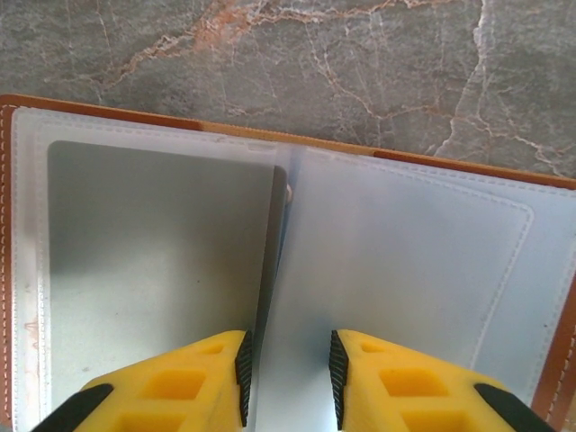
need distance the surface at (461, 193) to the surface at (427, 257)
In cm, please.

They're about 1.7 centimetres apart.

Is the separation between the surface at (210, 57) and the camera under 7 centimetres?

no

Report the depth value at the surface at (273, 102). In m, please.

The surface at (273, 102) sits about 0.090 metres away.

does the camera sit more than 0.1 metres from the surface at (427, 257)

no

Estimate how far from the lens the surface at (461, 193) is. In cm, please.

The surface at (461, 193) sits about 8.2 centimetres away.

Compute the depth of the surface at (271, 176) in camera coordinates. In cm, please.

About 8.6 centimetres.

